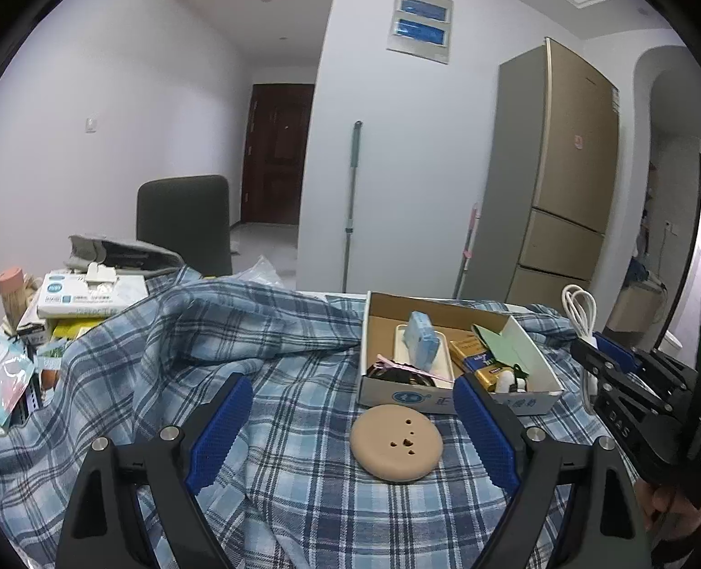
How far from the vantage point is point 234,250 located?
281.6 cm

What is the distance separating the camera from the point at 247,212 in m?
3.858

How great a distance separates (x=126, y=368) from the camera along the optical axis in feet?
0.590

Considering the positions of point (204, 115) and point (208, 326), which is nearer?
point (208, 326)

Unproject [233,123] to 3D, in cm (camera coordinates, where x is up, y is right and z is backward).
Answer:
(207.9, -148.8, -291.3)

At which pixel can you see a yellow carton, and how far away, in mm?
(478, 362), 308 mm

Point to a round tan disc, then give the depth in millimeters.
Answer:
(397, 442), 190 millimeters

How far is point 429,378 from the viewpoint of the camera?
0.922ft

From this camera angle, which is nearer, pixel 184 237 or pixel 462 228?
pixel 184 237

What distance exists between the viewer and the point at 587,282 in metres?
1.008

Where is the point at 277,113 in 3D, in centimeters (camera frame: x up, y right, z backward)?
(242.0, -102.8, -330.0)

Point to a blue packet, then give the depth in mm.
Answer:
(422,340), 289 mm

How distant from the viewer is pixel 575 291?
0.181 meters

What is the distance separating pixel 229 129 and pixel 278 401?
360.1 centimetres

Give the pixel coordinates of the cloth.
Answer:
(272, 492)

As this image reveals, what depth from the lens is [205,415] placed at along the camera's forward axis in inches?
2.94

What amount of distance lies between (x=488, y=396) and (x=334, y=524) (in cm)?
14.9

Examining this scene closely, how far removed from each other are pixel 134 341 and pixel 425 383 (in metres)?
0.301

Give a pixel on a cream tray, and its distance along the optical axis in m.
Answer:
[401, 351], 0.337 m

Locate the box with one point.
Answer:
[367, 351]

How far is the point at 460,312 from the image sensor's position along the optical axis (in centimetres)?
39.8

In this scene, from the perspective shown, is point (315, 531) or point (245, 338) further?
point (245, 338)

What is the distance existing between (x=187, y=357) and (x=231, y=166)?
3.646 metres
